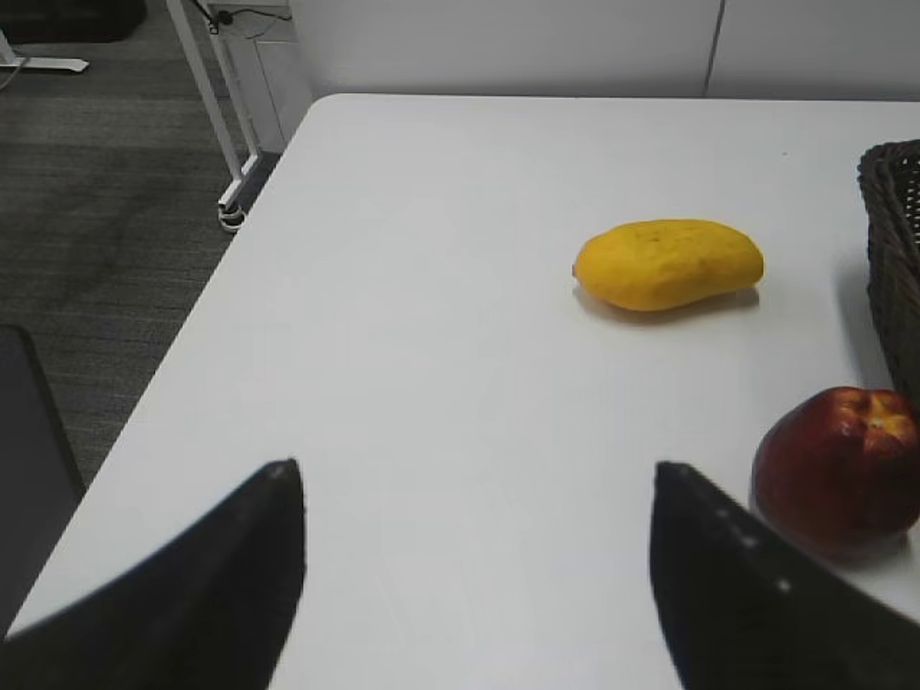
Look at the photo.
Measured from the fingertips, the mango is 13.9 in away.
